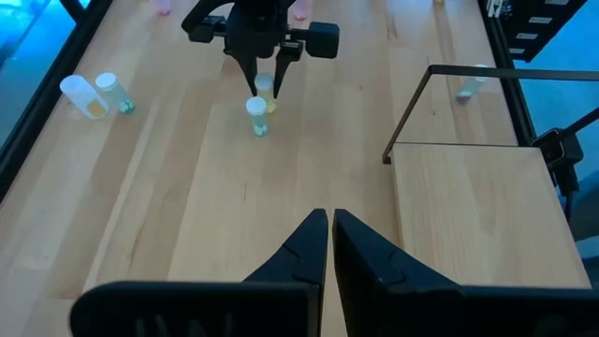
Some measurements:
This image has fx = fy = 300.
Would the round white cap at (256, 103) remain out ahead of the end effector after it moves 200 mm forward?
yes

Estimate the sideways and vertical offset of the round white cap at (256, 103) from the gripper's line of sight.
left by 71 mm; up by 3 mm

